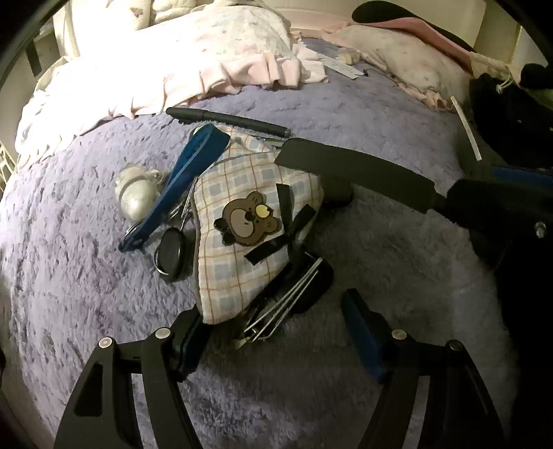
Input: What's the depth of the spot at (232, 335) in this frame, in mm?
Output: 98 mm
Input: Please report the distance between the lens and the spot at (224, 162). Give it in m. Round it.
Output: 0.11 m
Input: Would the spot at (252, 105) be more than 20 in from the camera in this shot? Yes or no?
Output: No
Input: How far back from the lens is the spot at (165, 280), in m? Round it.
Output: 0.11 m
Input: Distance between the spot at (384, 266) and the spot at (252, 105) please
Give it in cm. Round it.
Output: 19 cm
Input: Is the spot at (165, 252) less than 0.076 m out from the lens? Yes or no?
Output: No
